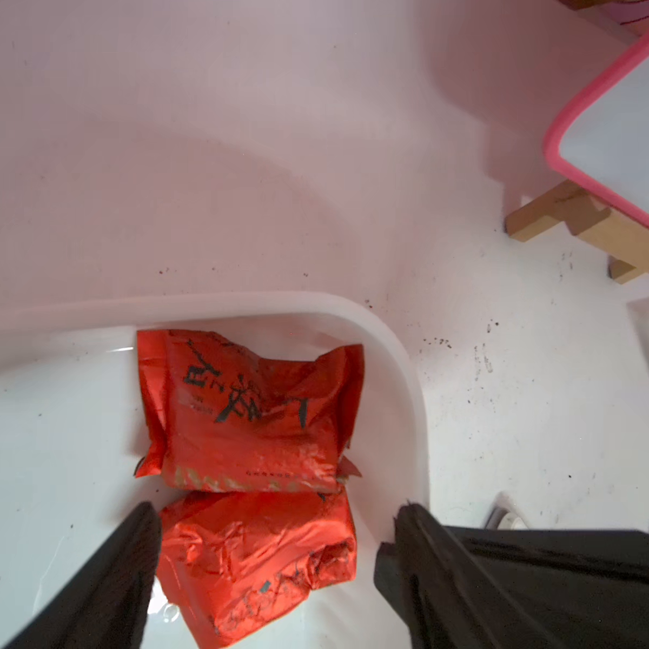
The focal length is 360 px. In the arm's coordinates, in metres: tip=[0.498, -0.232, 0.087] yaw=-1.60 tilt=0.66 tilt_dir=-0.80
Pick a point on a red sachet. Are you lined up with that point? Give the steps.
Red sachet: at (251, 420)
Going straight down, the gripper lands at: (230, 476)
Gap right in the image ≈ 0.010 m
Gap up in the image ≈ 0.015 m
Image right, in the arm's axes = (cos(yaw), sin(yaw)) = (cos(-1.60), sin(-1.60)) = (-0.029, -1.000)
Image up, in the arm's axes = (-sin(yaw), cos(yaw)) = (1.000, -0.029)
Move = gap right * image right + gap up * image up = 0.010 * (-0.029, -1.000) + 0.015 * (1.000, -0.029) = (0.015, -0.010) m
Target = tip + move = (0.498, -0.232) + (0.015, -0.010) = (0.513, -0.242) m
Distance to move = sqrt(0.015^2 + (-0.010)^2) = 0.018 m
Lined up (within 0.02 m)? 0.018 < 0.02, so yes
